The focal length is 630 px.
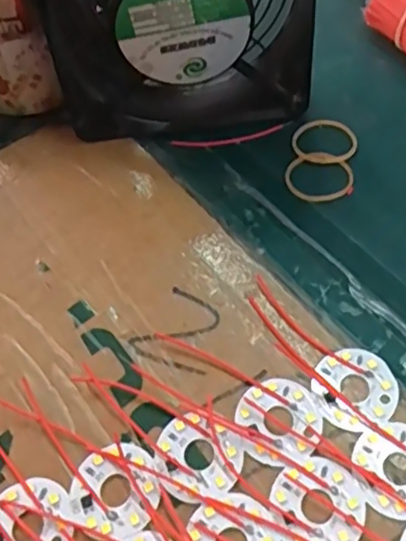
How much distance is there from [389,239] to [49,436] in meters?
0.16

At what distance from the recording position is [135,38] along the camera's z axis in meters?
0.27

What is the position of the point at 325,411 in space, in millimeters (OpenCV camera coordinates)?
(45, 51, 235)

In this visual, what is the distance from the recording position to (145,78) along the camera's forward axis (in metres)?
0.30

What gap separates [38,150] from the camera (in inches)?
12.61

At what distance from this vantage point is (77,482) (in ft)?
0.76

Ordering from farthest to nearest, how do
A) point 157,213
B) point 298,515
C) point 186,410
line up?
point 157,213 > point 186,410 > point 298,515

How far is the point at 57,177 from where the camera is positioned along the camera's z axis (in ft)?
1.00

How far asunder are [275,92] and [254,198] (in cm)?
5.8

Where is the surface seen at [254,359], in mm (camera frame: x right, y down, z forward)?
(20, 34, 249)

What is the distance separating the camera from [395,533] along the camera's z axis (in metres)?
0.21

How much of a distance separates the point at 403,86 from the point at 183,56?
0.12 m

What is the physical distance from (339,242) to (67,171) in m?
0.14

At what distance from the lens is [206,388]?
24.5cm

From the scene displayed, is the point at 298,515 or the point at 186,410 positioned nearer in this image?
the point at 298,515

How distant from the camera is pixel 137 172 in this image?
30.6 cm

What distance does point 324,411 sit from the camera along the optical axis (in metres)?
0.23

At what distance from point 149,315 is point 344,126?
13.9 centimetres

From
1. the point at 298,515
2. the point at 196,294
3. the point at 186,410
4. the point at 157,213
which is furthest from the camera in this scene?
the point at 157,213

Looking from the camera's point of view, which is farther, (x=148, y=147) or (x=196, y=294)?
(x=148, y=147)

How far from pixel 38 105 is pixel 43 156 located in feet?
0.12

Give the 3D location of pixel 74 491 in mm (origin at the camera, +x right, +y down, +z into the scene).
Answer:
(-44, 76, 229)

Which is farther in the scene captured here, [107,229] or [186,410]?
[107,229]
